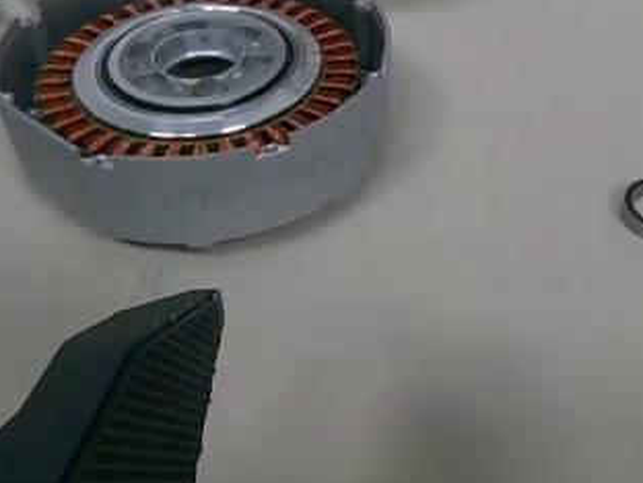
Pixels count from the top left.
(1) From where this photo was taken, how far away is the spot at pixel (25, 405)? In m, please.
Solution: 0.071 metres
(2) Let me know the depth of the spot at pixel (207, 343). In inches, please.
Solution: 3.9 inches
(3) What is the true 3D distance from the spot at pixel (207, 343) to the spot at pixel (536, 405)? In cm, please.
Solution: 7.1 centimetres
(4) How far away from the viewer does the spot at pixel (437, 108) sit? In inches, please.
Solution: 8.2 inches
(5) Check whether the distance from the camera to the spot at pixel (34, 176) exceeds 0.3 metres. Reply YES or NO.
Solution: NO
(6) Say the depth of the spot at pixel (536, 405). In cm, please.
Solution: 14.4 centimetres
